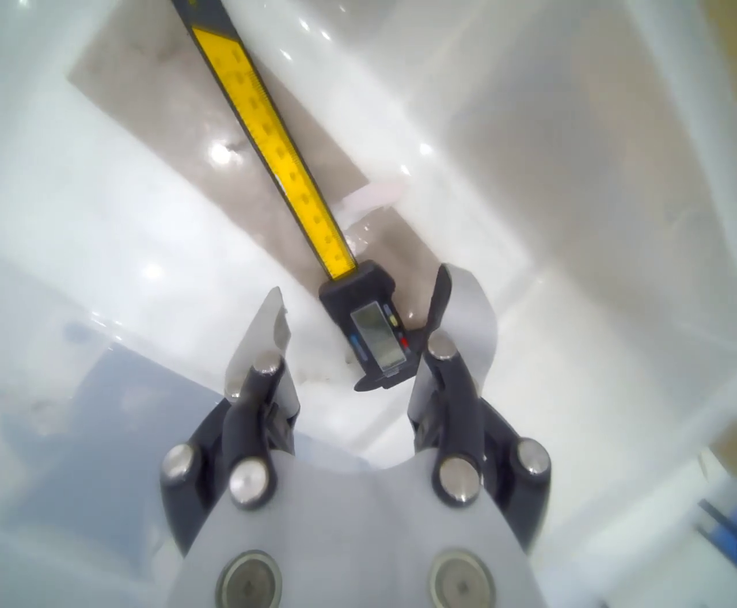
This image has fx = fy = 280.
<question>For this image, determine the depth of pixel (558, 290). I need it in mm.</question>
<answer>168</answer>
<question>Need depth of pixel (460, 85) from the camera. I need it in mm.</question>
<answer>119</answer>
<question>Which is closest to the camera between pixel (543, 549) and pixel (326, 252)?</question>
<answer>pixel (326, 252)</answer>
<question>Tell me how far it is between pixel (257, 69) and pixel (217, 336). I need it in mm.</question>
<answer>125</answer>
<question>Tell me the distance from the viewpoint to pixel (582, 191). I need it in mm.</question>
<answer>147</answer>
